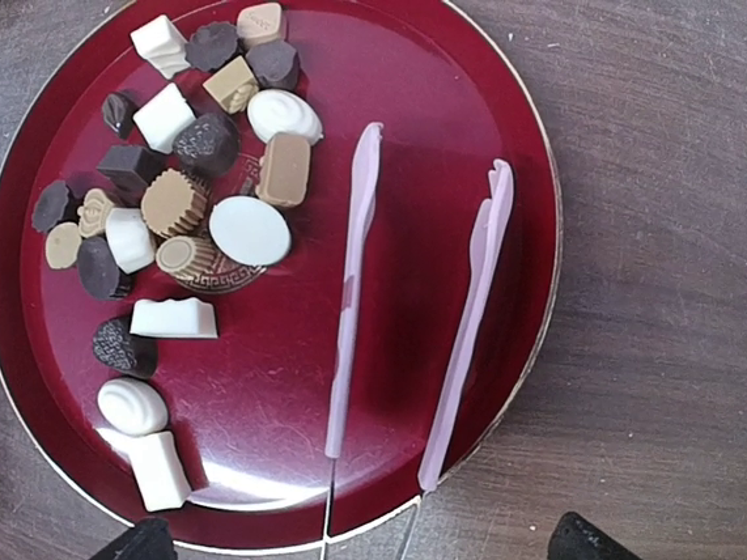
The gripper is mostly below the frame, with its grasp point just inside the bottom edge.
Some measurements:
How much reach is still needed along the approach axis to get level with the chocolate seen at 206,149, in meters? Around 0.141m to go.
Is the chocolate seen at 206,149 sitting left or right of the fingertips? Left, judging by the image.
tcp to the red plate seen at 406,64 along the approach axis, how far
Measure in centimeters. About 16.6cm.
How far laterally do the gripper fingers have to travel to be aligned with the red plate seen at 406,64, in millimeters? Best guess: 24mm to the right.
